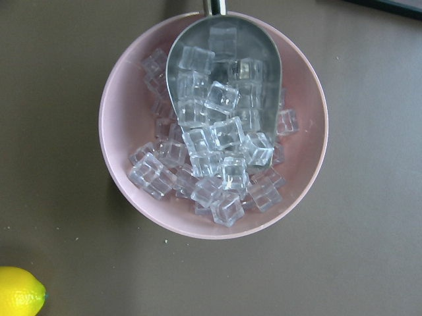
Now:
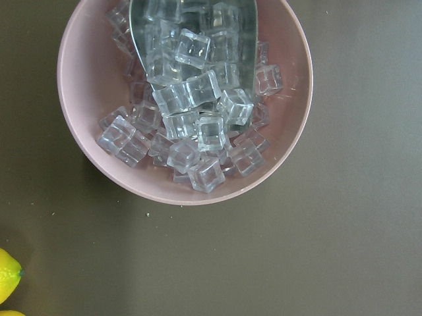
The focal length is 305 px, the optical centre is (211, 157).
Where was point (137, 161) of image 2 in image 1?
[162, 194]
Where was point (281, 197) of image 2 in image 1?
[292, 228]
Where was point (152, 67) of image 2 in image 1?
[183, 111]
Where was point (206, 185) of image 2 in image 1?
[227, 219]
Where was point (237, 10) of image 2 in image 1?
[261, 63]
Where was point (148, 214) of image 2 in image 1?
[166, 241]
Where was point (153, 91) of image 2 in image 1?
[183, 133]
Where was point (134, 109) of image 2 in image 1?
[161, 145]
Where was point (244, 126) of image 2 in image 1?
[264, 166]
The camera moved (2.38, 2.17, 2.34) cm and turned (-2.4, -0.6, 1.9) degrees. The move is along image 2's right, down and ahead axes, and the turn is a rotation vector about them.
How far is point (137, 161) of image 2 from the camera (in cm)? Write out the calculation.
Match in image 1: (162, 194)
Lens distortion: small
Without the rotation = (162, 194) rotated by (2.4, 0.6, -1.9) degrees = (167, 183)
Parallax in x = 167 - 137 = 30 px
Pixels from centre = 167 - 211 = -44 px
Depth = (focal length * move right - pixels from centre * move ahead) / parallax = (305 * 2.38 - (-44) * 2.34) / 30 = (725.9 - (-102.96)) / 30 = 828.86 / 30 = 27.6 cm
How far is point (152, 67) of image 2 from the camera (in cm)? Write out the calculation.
Match in image 1: (183, 111)
Lens distortion: small
Without the rotation = (183, 111) rotated by (2.4, 0.6, -1.9) degrees = (184, 99)
Parallax in x = 184 - 152 = 32 px
Pixels from centre = 184 - 211 = -27 px
Depth = (focal length * move right - pixels from centre * move ahead) / parallax = (305 * 2.38 - (-27) * 2.34) / 32 = (725.9 - (-63.18)) / 32 = 789.08 / 32 = 24.7 cm
